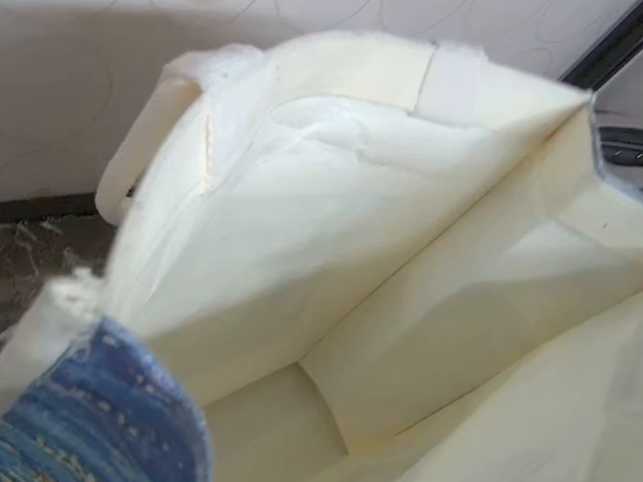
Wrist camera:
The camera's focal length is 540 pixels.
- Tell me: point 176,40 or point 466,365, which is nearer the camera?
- point 466,365
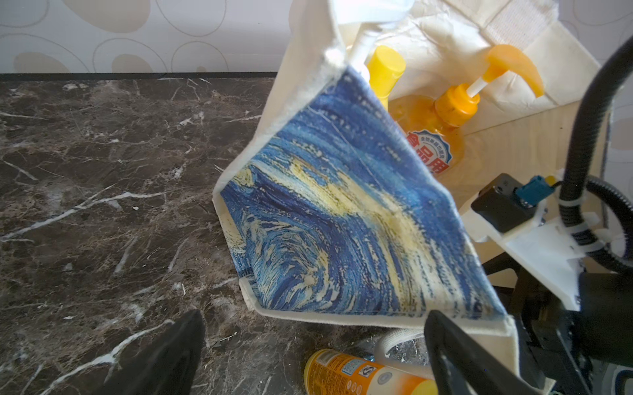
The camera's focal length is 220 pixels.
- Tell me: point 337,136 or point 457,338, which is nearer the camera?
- point 457,338
